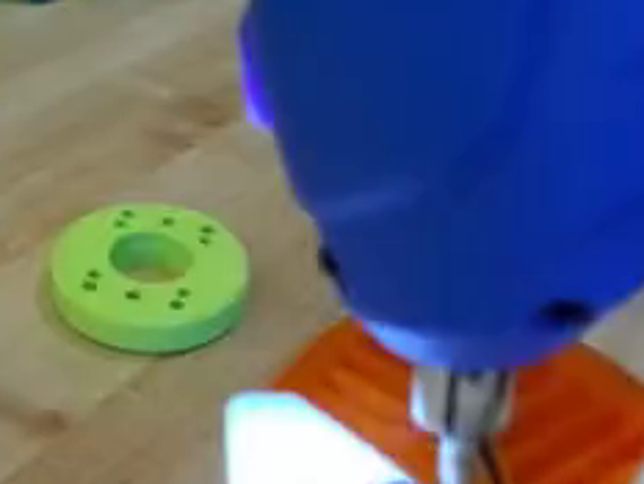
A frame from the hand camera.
Estimate the distance from the camera to point column 67, row 106. [millimeters]
Roughly 577 millimetres from the viewpoint.
Checking: how far is point column 275, row 360 from my camera right now, in millimeters?
Its depth is about 424 millimetres.
the depth at point column 142, row 261, in millimeters?
455 millimetres.
What's the depth of point column 70, row 64 in this frame, in millimeters?
Close to 619 millimetres.
